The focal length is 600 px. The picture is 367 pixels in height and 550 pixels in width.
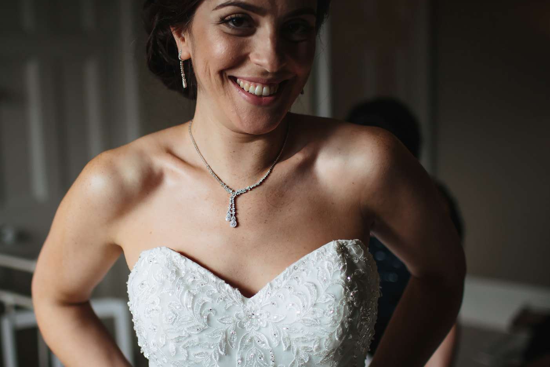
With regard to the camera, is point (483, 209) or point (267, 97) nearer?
point (267, 97)

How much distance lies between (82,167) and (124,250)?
2.45 metres

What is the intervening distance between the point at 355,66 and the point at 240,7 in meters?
2.91

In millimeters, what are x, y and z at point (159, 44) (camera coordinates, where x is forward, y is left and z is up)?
(914, 179, 213)

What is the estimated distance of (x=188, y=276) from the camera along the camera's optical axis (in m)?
0.91

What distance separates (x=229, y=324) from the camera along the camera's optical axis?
35.9 inches

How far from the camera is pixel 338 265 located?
905 millimetres

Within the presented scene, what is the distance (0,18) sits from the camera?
287 centimetres

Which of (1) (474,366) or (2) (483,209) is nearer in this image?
(1) (474,366)

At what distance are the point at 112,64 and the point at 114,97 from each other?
18 centimetres

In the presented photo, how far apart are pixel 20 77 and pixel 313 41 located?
8.22 feet

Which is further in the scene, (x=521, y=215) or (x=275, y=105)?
(x=521, y=215)

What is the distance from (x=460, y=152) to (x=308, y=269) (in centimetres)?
404

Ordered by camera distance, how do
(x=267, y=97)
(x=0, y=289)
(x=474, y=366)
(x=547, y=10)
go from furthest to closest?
1. (x=547, y=10)
2. (x=474, y=366)
3. (x=0, y=289)
4. (x=267, y=97)

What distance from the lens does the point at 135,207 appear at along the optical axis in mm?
965

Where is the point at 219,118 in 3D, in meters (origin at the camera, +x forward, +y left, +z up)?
(0.88, 0.08, 0.10)

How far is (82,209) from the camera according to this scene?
37.4 inches

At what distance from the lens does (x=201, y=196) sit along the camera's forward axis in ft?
3.11

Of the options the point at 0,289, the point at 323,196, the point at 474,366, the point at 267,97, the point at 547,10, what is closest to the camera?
the point at 267,97

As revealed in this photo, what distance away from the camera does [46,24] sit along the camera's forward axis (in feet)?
10.0

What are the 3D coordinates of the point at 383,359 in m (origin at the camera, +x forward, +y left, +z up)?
(1.03, -0.18, -0.30)

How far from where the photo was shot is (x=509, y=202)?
4.51 meters

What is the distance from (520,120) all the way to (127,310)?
335 cm
